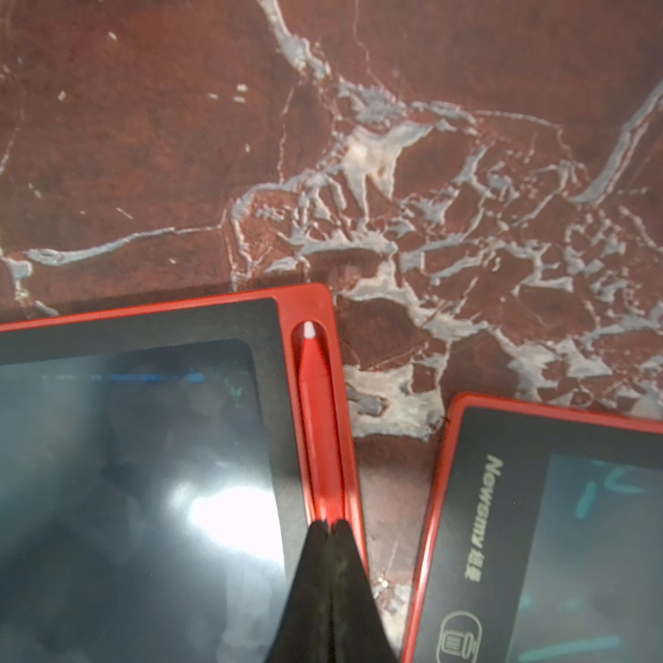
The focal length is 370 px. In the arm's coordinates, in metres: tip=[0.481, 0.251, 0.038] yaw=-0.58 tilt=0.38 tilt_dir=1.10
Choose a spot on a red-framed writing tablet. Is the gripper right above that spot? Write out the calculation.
Red-framed writing tablet: at (35, 488)
Where the gripper would land: (331, 507)
Gap right in the image ~ -0.094 m
Gap up in the image ~ -0.001 m
Image right, in the arm's axes = (cos(yaw), sin(yaw)) = (cos(-0.58), sin(-0.58)) = (0.836, -0.548)
Image up, in the arm's axes = (-sin(yaw), cos(yaw)) = (0.548, 0.836)
Move = gap right * image right + gap up * image up = -0.094 * (0.836, -0.548) + (-0.001) * (0.548, 0.836) = (-0.079, 0.051) m
Goal = tip + move = (0.481, 0.251) + (-0.079, 0.051) = (0.402, 0.302) m
Length of the move = sqrt((-0.079)**2 + 0.051**2) = 0.094 m
Lined up (within 0.02 m)? 0.094 >= 0.02, so no
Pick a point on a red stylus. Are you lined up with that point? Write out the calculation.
Red stylus: at (317, 412)
Where the gripper would land: (331, 507)
Gap right in the image ~ -0.004 m
Gap up in the image ~ 0.027 m
Image right, in the arm's axes = (cos(yaw), sin(yaw)) = (cos(-0.58), sin(-0.58)) = (0.836, -0.548)
Image up, in the arm's axes = (-sin(yaw), cos(yaw)) = (0.548, 0.836)
Move = gap right * image right + gap up * image up = -0.004 * (0.836, -0.548) + 0.027 * (0.548, 0.836) = (0.011, 0.025) m
Goal = tip + move = (0.481, 0.251) + (0.011, 0.025) = (0.492, 0.276) m
Length of the move = sqrt(0.011**2 + 0.025**2) = 0.027 m
Lined up (within 0.02 m)? 0.027 >= 0.02, so no
